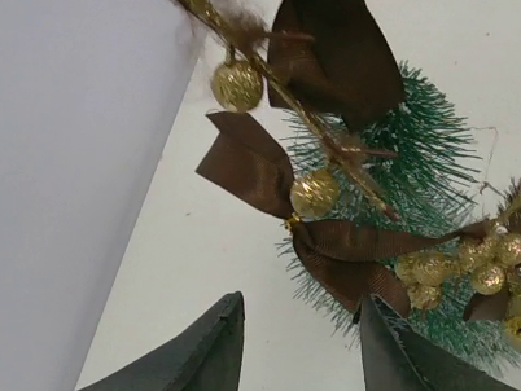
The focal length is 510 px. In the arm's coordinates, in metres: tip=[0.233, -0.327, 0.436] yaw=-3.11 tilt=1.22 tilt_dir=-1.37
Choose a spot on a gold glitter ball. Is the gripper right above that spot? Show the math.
Gold glitter ball: pixel (316, 192)
Where the gripper would land: (481, 372)
Offset right in the image ≈ -0.003 m
Offset up in the image ≈ 0.043 m
Image right, in the arm's axes = (cos(yaw), sin(yaw)) = (cos(-3.11), sin(-3.11)) = (-1.000, -0.032)
Image up, in the arm's axes = (-sin(yaw), cos(yaw)) = (0.032, -1.000)
Move = offset right × image right + offset up × image up = -0.003 × (-1.000, -0.032) + 0.043 × (0.032, -1.000) = (0.004, -0.043) m
New position = tip + move = (0.233, -0.327) + (0.004, -0.043) = (0.237, -0.370) m
Length of the move = √(0.004² + (-0.043)²) = 0.043 m
Lined up (within 0.02 m)? 0.043 ≥ 0.02, so no
